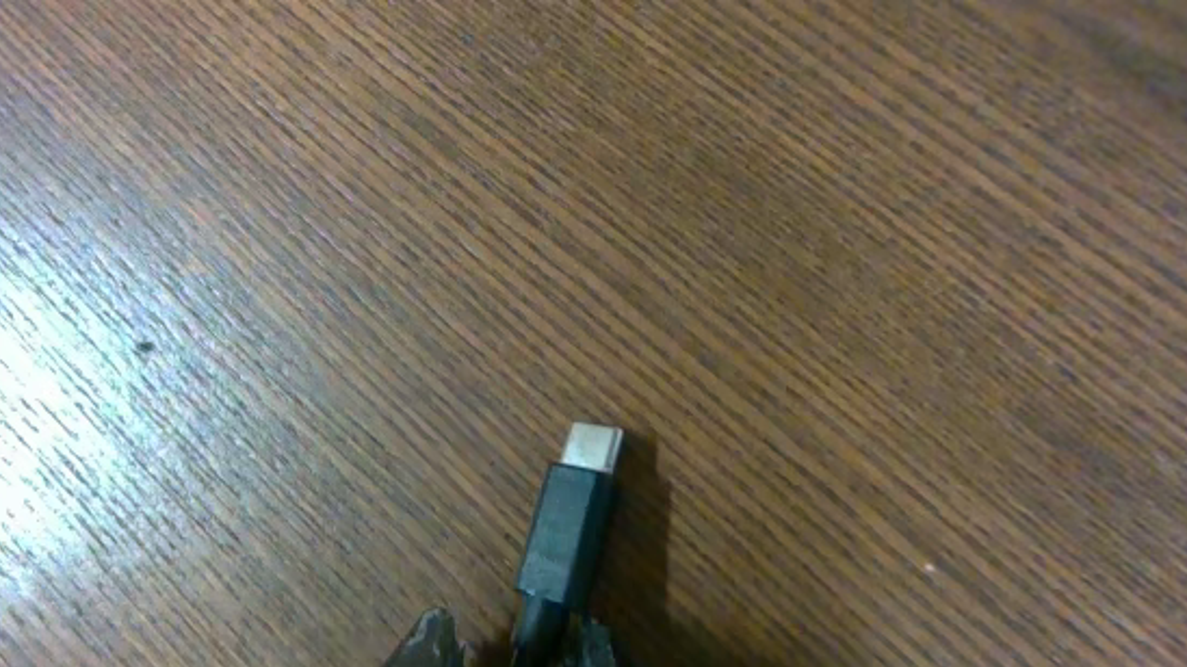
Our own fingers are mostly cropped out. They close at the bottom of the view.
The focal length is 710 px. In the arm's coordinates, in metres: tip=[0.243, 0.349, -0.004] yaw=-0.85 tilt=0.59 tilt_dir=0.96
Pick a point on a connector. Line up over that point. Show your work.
Connector: at (570, 531)
Spot straight below the gripper: (519, 646)
Error right in the image ≈ 0.007 m
Error up in the image ≈ 0.016 m
Image right, in the arm's axes = (cos(yaw), sin(yaw)) = (cos(-0.85), sin(-0.85)) = (0.660, -0.751)
Image up, in the arm's axes = (-sin(yaw), cos(yaw)) = (0.751, 0.660)
Move = error right * image right + error up * image up = 0.007 * (0.660, -0.751) + 0.016 * (0.751, 0.660) = (0.017, 0.005) m
Goal = tip + move = (0.243, 0.349) + (0.017, 0.005) = (0.260, 0.354) m
Distance to move = sqrt(0.017^2 + 0.005^2) = 0.018 m
Already lined up (within 0.02 m)? 0.018 < 0.02, so yes
